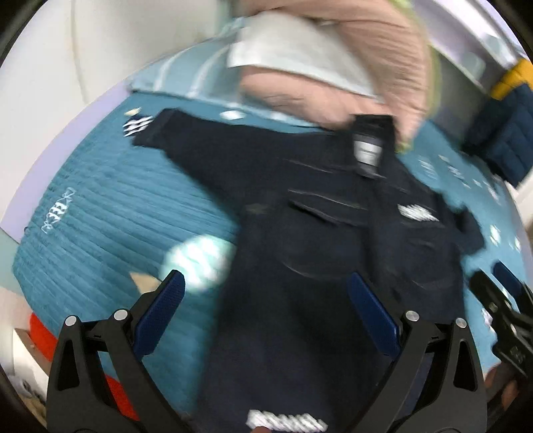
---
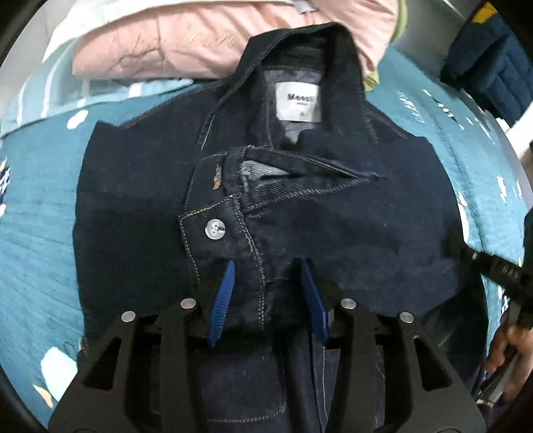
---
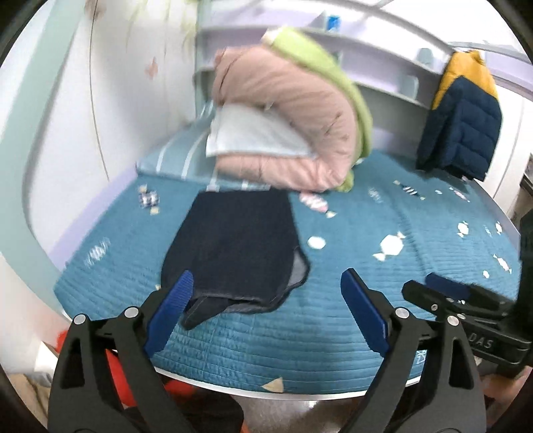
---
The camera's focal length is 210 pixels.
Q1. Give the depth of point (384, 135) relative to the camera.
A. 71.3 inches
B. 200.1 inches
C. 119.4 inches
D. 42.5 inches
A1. D

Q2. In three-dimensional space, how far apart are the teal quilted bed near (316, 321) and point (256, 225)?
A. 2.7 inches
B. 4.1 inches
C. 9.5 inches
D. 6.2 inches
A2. C

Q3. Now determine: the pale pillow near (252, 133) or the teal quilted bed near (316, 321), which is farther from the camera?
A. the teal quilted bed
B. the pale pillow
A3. B

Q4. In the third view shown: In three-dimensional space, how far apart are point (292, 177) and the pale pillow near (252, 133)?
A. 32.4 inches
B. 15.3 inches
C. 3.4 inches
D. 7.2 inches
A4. D

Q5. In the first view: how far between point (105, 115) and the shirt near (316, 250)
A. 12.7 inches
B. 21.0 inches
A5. B

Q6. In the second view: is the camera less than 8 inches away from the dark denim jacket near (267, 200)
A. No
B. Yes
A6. B

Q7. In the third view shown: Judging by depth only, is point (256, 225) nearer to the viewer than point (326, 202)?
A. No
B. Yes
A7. B

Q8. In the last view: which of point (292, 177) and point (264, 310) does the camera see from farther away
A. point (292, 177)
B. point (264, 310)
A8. A

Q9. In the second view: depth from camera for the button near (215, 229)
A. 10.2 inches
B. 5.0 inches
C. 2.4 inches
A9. B

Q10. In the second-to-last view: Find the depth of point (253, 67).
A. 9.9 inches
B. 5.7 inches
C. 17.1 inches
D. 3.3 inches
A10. B

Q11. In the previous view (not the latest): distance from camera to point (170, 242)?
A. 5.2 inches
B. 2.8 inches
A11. A

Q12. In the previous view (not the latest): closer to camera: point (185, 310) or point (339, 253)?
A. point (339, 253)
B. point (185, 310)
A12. B

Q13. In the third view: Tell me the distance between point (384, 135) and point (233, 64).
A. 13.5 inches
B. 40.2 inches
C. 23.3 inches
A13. B

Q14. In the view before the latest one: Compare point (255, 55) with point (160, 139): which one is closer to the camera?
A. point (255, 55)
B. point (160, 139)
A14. A

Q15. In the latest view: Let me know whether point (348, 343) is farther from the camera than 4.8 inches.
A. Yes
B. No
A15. A

